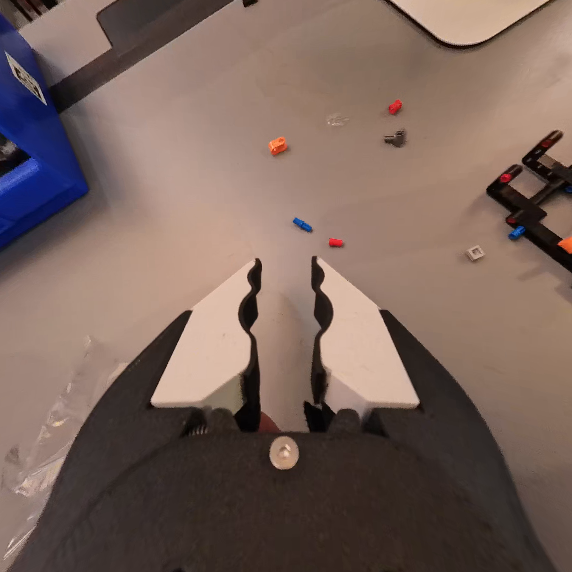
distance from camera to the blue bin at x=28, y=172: 18.4 cm.
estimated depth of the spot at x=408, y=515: 4.1 cm.
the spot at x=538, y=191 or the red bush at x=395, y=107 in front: The spot at x=538, y=191.
